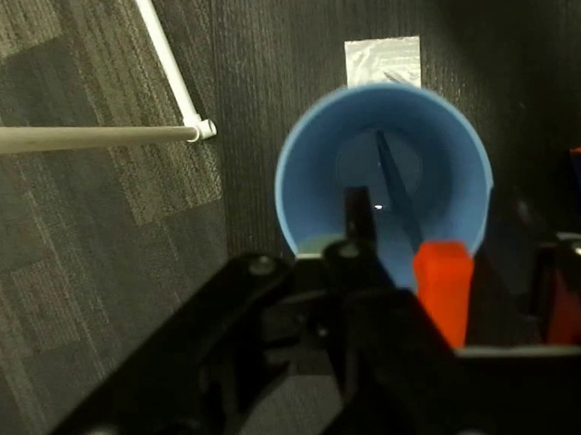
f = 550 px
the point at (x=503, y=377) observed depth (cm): 8.7
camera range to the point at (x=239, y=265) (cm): 11.9
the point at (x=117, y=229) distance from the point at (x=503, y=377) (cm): 145.2
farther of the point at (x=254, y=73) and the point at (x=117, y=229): point at (x=117, y=229)
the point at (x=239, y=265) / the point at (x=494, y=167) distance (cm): 29.9
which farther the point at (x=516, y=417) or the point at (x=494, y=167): point at (x=494, y=167)
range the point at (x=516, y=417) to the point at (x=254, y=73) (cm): 34.1
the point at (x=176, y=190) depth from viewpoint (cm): 141.5
